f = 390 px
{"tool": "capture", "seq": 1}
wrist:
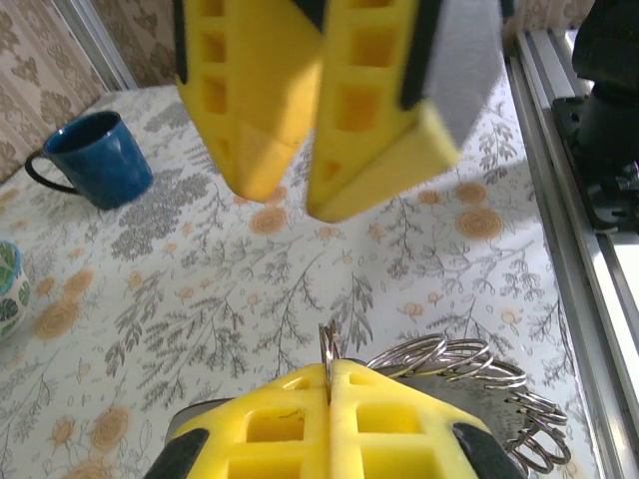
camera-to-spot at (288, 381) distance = 8.1 cm.
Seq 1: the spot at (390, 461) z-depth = 5.9 cm.
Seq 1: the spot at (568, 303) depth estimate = 28.0 cm.
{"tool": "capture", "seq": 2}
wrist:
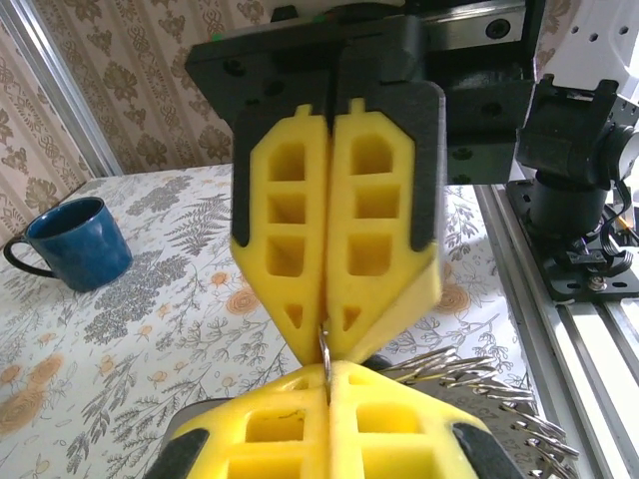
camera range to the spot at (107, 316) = 42.5 cm.
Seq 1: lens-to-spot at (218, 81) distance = 10.5 cm.
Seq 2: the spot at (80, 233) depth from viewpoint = 42.6 cm.
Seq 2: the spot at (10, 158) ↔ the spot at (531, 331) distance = 78.8 cm.
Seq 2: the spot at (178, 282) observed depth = 45.2 cm.
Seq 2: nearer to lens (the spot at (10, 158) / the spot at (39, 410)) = The spot at (39, 410).
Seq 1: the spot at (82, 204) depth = 49.1 cm.
